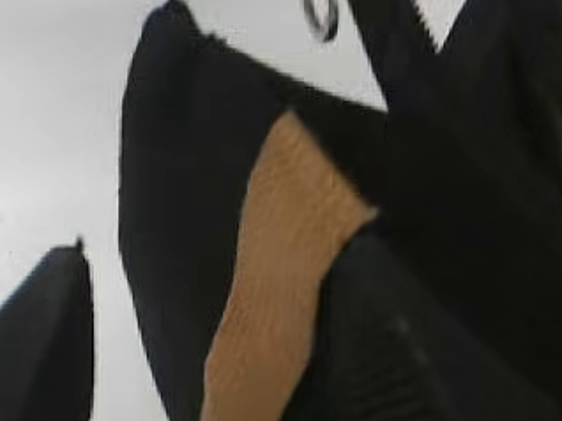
the depth at the spot at (x=393, y=370)?
(A) 0.094 m
(B) 0.045 m
(A) 0.094 m
What's the length of the vector from the spot at (x=455, y=154) to the spot at (x=179, y=154)?
(A) 0.036 m
(B) 0.351 m
(C) 0.165 m
(D) 0.077 m
(D) 0.077 m
The spot at (x=75, y=57) is how far from the spot at (x=170, y=115)?
(A) 0.175 m
(B) 0.118 m
(A) 0.175 m
